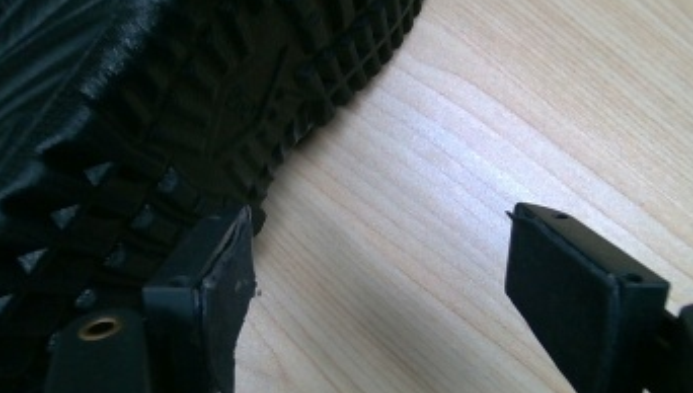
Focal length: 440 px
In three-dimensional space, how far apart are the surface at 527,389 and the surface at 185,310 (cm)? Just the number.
12.8
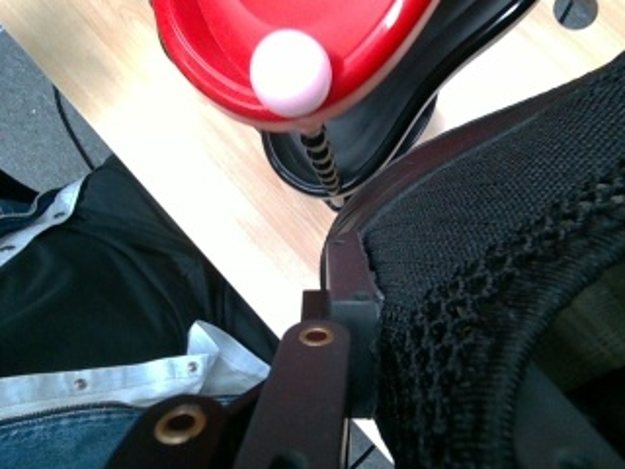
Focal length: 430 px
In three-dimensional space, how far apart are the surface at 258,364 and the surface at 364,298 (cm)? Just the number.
50.2
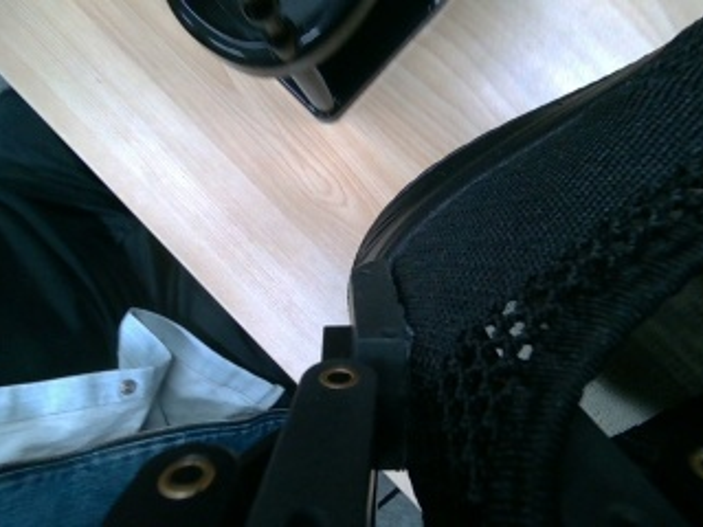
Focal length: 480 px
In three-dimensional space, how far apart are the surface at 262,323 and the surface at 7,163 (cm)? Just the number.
31.2
